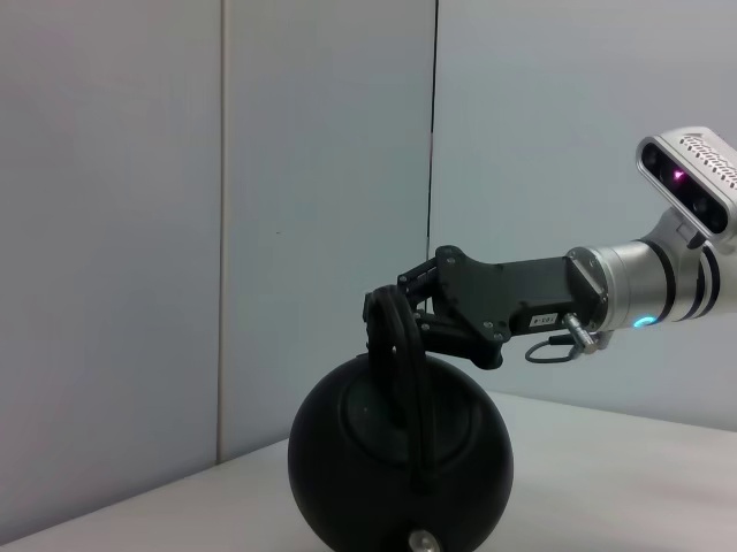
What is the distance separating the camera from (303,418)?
1.308 ft

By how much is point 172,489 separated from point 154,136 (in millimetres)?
285

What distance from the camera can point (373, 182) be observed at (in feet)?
2.710

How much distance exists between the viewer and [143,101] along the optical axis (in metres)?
0.541

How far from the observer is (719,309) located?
466 mm

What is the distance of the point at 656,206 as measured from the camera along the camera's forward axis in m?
0.806

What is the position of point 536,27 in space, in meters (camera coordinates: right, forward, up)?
(0.215, 0.869, 0.310)

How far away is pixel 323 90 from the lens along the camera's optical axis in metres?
0.731

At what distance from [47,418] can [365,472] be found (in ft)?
0.844

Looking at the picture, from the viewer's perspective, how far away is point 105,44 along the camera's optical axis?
51.0cm

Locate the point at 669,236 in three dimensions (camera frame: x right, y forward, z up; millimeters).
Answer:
(199, 456, 27)

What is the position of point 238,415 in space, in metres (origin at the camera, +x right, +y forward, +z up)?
(-0.114, 0.658, -0.129)

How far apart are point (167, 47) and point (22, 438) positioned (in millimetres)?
311

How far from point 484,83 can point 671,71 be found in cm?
22.3

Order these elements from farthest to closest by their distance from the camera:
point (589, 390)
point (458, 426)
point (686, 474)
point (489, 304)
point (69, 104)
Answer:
point (589, 390) → point (686, 474) → point (69, 104) → point (489, 304) → point (458, 426)

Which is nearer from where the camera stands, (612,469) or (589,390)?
(612,469)

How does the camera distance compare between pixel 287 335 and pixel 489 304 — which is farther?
pixel 287 335

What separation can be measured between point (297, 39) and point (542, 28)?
340 mm

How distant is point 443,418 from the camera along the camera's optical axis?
0.381m

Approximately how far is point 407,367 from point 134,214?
281mm

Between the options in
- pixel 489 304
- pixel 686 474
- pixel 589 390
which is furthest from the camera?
pixel 589 390

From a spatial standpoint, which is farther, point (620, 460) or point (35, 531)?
point (620, 460)

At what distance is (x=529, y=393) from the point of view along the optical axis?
35.89 inches
